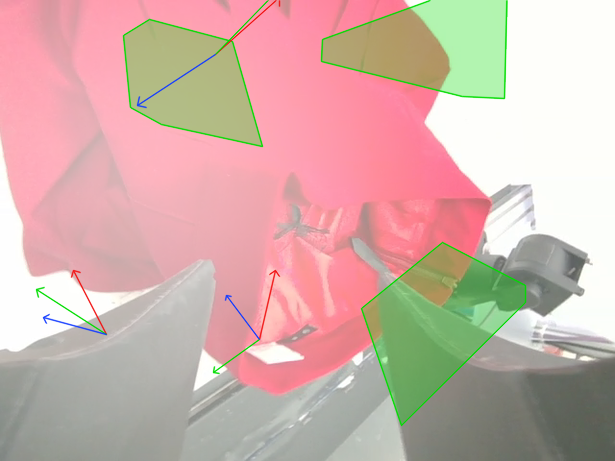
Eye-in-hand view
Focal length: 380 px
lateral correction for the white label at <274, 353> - Left
